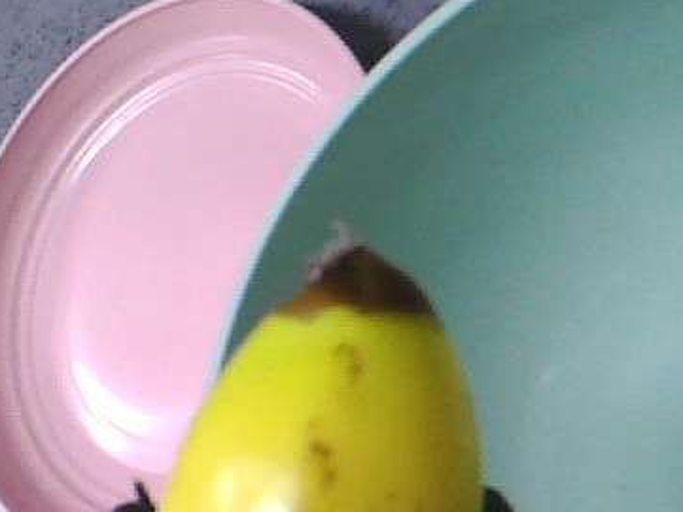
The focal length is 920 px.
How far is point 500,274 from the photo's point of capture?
23.0 cm

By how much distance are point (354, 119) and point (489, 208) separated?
0.044m

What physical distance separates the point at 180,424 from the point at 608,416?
0.142 metres

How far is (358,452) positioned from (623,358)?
0.519 ft

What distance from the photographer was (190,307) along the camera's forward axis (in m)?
0.320

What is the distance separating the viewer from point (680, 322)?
0.746ft

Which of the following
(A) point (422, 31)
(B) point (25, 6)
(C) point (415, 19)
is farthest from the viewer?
(B) point (25, 6)

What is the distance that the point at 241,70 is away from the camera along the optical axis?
1.088 ft

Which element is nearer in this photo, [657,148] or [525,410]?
[657,148]

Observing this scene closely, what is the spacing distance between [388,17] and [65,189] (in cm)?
14.8

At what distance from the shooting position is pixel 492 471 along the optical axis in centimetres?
23.3

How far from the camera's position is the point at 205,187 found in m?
0.332

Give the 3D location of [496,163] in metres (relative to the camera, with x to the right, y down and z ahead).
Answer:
(0.035, -0.021, 0.215)

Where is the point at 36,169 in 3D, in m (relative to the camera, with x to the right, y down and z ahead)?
(-0.125, -0.036, 0.374)

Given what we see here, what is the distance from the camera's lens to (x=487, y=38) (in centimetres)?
19.2

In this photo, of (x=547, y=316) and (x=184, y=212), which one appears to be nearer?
(x=547, y=316)

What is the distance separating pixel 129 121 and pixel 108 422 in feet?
0.386

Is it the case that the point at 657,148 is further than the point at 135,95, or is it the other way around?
the point at 135,95

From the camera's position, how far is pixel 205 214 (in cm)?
32.8

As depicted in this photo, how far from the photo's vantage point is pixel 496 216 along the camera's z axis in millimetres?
223

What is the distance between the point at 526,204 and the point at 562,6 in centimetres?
5.0

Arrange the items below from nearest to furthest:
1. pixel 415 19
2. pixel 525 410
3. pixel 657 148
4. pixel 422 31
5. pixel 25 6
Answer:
pixel 422 31 → pixel 657 148 → pixel 525 410 → pixel 415 19 → pixel 25 6

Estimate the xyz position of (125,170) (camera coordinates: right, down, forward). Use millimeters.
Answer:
(-83, -33, 356)
